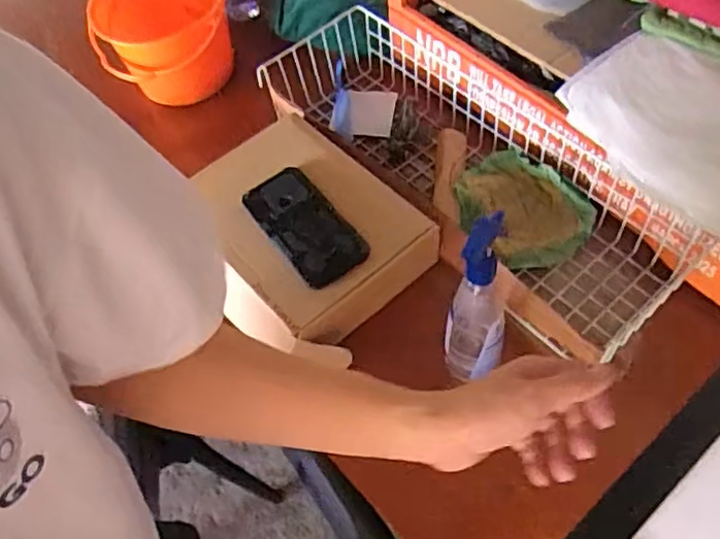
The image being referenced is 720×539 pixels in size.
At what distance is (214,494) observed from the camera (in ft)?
4.56

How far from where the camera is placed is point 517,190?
0.82 m

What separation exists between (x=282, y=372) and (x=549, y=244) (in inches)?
17.61

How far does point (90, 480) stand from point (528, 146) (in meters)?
0.64

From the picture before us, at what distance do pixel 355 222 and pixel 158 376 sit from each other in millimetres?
324

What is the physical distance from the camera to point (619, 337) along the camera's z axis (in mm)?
702

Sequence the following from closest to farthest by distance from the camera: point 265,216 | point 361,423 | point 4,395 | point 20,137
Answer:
point 20,137, point 4,395, point 361,423, point 265,216

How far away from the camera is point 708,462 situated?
0.39m

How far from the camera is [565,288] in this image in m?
0.75

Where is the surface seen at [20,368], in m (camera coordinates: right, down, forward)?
(-0.147, 0.043, 0.286)

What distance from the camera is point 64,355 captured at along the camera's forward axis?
13.13 inches

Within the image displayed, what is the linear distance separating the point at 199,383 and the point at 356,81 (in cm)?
65.9

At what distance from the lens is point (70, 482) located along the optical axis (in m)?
0.34

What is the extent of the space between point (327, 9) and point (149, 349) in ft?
2.17

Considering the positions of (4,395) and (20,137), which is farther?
(4,395)

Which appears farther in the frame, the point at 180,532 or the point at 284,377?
the point at 180,532

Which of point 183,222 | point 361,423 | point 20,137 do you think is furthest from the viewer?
point 361,423

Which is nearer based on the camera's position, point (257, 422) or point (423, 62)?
point (257, 422)

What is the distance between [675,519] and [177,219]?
332 millimetres

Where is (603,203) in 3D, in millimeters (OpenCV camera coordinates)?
(286, -77, 762)

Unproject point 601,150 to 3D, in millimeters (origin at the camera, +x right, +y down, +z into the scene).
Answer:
(275, -135, 739)

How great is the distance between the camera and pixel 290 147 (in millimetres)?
792

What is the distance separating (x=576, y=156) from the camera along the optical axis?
77.4 centimetres
